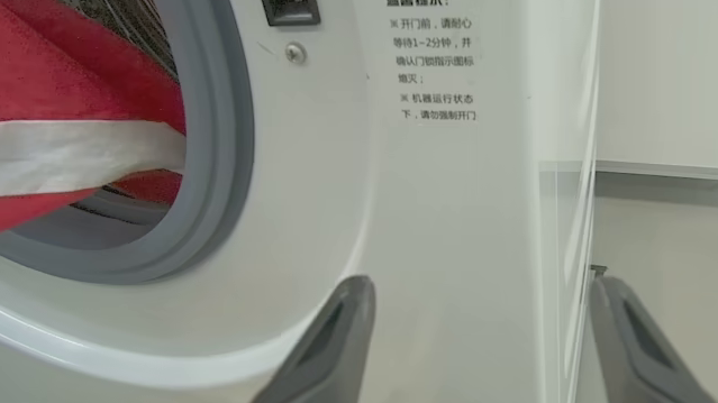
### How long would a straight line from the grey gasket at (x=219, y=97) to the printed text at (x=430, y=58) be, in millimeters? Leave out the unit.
103

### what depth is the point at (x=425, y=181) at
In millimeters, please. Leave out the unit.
214

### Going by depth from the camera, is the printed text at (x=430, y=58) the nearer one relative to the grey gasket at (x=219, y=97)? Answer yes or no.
yes

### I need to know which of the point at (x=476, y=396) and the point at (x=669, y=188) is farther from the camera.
point at (x=669, y=188)

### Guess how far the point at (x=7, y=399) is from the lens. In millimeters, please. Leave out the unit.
499

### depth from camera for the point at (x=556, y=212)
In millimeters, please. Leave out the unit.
234

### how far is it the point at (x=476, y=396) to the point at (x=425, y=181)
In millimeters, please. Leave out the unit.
133

